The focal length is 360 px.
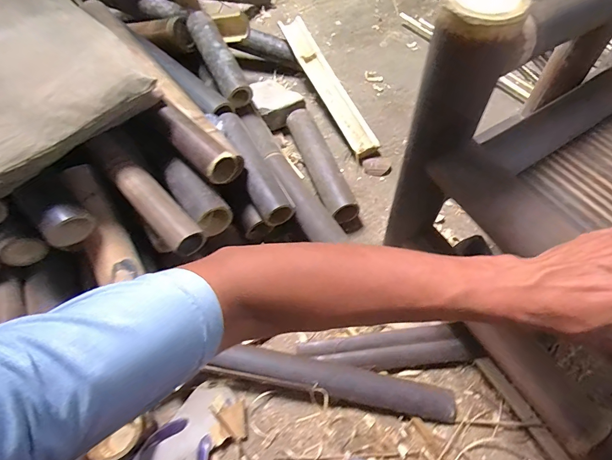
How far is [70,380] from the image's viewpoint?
18.8 centimetres

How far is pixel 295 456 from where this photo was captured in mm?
572

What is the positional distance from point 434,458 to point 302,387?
0.231 metres

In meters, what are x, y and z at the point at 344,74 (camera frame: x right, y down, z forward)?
(0.107, -0.423, 0.970)

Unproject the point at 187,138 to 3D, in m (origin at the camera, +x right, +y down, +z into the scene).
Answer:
(-0.194, -0.150, 0.600)

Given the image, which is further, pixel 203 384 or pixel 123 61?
pixel 203 384

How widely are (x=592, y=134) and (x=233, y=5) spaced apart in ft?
3.571

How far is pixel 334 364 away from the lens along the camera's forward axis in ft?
2.045

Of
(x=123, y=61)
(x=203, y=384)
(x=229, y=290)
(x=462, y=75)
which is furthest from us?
(x=203, y=384)

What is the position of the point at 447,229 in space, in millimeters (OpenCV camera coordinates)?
(300, -1, 746)

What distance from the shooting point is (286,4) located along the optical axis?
3.777 ft

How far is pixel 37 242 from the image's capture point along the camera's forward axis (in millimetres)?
632

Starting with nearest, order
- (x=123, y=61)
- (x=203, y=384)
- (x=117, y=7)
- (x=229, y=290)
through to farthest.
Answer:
(x=229, y=290), (x=123, y=61), (x=203, y=384), (x=117, y=7)

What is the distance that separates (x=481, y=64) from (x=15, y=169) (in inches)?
23.30

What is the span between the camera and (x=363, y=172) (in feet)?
2.687

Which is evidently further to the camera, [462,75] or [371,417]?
[371,417]

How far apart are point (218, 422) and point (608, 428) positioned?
0.541 m

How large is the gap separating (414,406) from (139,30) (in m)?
1.032

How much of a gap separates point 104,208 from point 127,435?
13.71 inches

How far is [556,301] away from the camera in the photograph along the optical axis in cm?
26.2

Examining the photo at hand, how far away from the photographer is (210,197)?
582mm

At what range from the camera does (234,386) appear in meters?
0.624

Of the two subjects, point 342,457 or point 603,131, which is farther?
point 342,457
